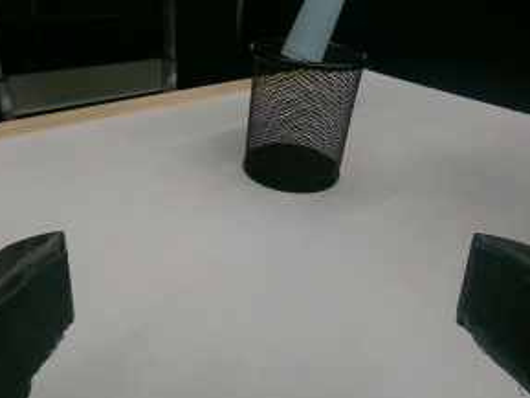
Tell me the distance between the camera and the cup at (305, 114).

about 11.1 inches

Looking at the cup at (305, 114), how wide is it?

about 2.9 inches

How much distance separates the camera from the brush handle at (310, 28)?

about 10.8 inches

